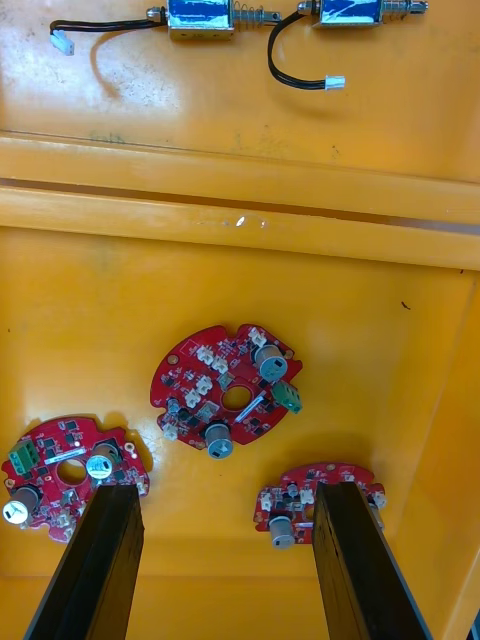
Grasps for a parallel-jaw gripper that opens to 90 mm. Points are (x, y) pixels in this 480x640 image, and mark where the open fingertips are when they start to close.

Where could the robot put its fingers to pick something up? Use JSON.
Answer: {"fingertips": [[141, 418], [276, 426]]}

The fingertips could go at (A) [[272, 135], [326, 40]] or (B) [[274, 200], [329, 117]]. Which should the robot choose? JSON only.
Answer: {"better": "A", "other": "finger_hits_object"}

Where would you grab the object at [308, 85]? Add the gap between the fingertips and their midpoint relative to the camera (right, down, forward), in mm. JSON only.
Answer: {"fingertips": [[277, 119], [309, 57]], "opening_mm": 31, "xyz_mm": [31, -108, 190]}

